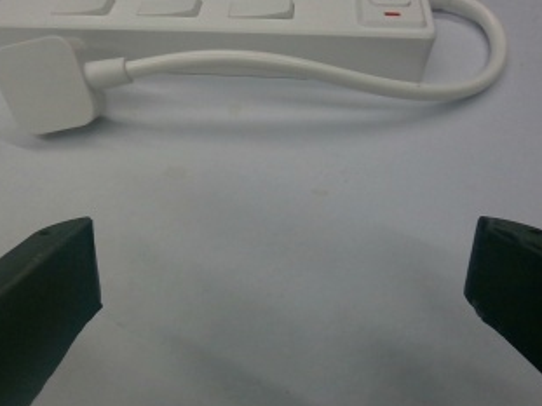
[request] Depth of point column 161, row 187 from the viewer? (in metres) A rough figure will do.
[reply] 0.15 m
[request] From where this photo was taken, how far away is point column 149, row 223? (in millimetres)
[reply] 140 mm
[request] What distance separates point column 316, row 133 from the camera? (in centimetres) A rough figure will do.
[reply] 17 cm
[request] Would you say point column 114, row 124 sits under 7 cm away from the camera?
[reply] Nope
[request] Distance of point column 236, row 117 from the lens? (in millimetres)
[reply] 171 mm
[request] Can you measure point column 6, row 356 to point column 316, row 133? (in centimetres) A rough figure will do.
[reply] 14 cm
